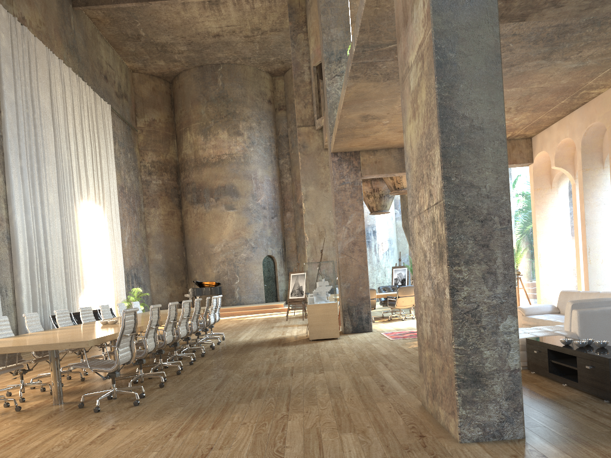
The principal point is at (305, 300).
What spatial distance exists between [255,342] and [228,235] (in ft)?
46.9

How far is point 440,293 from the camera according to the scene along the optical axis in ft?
12.2

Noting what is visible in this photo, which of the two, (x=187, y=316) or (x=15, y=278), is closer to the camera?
(x=187, y=316)

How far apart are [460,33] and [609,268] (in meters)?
7.42

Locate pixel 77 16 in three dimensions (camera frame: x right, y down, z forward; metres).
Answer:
(-8.00, -9.95, 18.43)

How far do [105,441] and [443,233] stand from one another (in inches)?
121

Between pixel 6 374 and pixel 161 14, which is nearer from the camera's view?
pixel 6 374

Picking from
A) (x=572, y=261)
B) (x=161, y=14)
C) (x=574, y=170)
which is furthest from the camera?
(x=572, y=261)

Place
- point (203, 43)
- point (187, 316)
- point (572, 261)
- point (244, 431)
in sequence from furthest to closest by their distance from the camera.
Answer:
1. point (572, 261)
2. point (203, 43)
3. point (187, 316)
4. point (244, 431)

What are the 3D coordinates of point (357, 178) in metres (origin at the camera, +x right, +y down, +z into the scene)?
(1.09, -2.57, 11.10)

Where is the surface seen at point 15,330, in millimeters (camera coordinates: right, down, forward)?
(-7176, 747, 12963)

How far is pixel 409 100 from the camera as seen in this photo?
4236mm

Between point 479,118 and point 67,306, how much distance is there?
14807mm

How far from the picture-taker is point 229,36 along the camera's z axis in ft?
71.2

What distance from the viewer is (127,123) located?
23199mm

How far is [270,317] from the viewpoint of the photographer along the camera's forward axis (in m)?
19.0

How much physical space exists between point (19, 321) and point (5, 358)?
24.7ft

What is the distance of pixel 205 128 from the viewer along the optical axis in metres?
24.4

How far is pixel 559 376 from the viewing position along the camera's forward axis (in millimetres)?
5049

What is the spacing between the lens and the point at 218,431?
4267 millimetres

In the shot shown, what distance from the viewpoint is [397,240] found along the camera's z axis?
2649 cm

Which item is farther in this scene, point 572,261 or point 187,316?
point 572,261

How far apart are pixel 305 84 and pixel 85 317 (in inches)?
488
